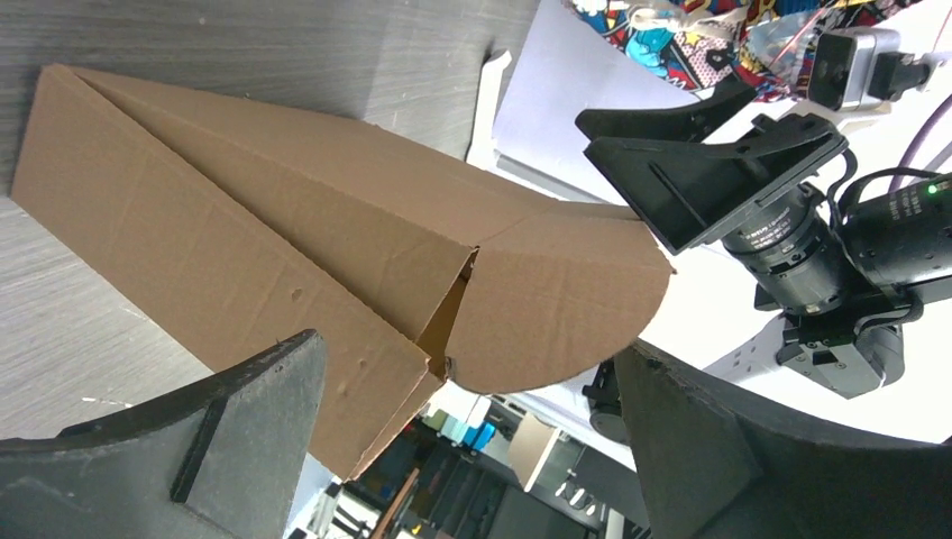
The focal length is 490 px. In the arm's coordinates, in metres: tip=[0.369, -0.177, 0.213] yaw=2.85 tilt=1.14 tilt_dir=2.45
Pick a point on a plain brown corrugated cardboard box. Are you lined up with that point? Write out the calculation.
Plain brown corrugated cardboard box: pixel (268, 219)
Where the gripper would land if lowered vertically: (467, 330)
Error right in the image ≈ 0.006 m, after correcting for the viewing angle (in raw pixels, the point is left of the landing spot)
Error up in the image ≈ -0.006 m, after correcting for the viewing angle (in raw pixels, the point is above the landing spot)
Image right, in the arm's axes = (cos(yaw), sin(yaw)) = (cos(2.85), sin(2.85)) = (-0.958, 0.287)
Image up, in the arm's axes = (-sin(yaw), cos(yaw)) = (-0.287, -0.958)
Move = error right * image right + error up * image up = 0.006 * (-0.958, 0.287) + (-0.006) * (-0.287, -0.958) = (-0.004, 0.007) m
Target = tip + move = (0.369, -0.177) + (-0.004, 0.007) = (0.365, -0.170) m
Length of the move = sqrt((-0.004)^2 + 0.007^2) = 0.008 m
Lined up (within 0.02 m)? 0.008 < 0.02, so yes
